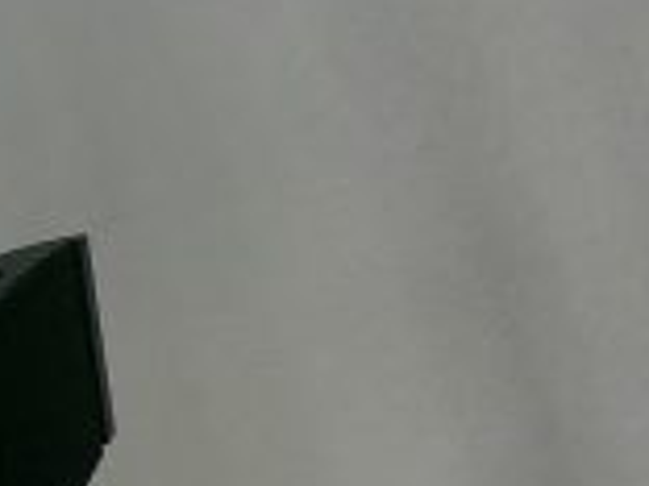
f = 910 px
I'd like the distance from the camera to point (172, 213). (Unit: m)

0.245 m

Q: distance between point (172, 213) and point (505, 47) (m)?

0.098 m

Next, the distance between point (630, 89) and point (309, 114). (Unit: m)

0.085 m

